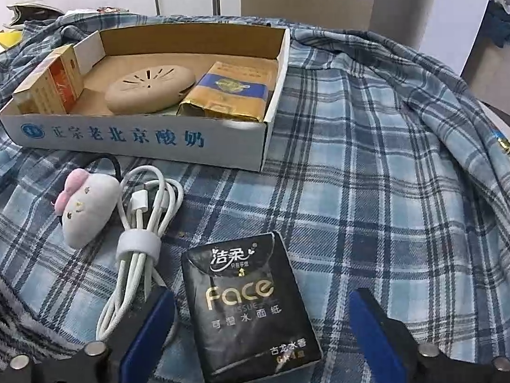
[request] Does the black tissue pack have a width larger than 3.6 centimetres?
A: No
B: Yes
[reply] B: Yes
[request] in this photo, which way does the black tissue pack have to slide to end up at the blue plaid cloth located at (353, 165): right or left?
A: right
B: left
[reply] A: right
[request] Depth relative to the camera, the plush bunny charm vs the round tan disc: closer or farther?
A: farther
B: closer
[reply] B: closer
